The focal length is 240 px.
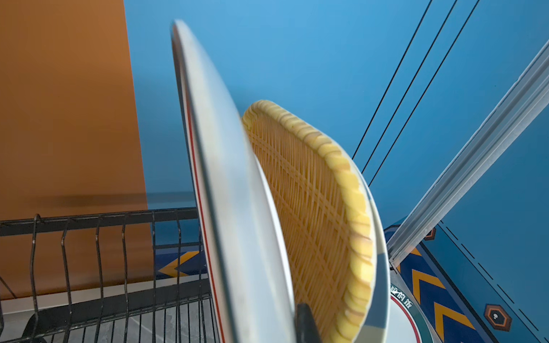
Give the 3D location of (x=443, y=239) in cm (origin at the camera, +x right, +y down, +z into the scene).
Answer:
(40.1, 15.0, 54.6)

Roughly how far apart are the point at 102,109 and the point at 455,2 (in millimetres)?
433

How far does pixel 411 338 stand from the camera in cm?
47.2

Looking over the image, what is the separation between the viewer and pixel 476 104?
415 mm

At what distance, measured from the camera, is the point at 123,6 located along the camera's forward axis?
22.7cm

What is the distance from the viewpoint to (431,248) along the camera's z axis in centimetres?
57.2

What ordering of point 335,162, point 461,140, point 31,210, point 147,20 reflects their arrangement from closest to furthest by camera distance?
point 335,162 → point 147,20 → point 31,210 → point 461,140

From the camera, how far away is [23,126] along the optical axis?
0.873ft

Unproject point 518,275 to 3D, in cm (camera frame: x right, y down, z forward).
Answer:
(44.7, 17.8, 41.2)

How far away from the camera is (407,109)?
382 millimetres

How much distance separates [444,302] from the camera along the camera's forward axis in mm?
538

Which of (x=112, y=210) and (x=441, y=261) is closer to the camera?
(x=112, y=210)

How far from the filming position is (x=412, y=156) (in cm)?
45.9

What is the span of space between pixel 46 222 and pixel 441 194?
2.167ft

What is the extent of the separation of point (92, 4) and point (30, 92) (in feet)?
0.345

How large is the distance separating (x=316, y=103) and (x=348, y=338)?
278 millimetres

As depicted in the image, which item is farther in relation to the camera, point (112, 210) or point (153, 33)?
point (112, 210)
